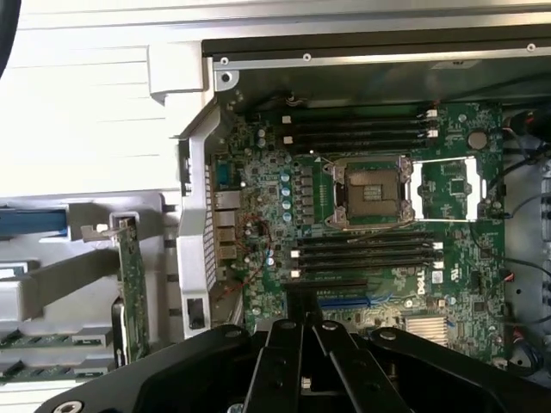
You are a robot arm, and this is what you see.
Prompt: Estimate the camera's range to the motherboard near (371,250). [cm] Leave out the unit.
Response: 35.8

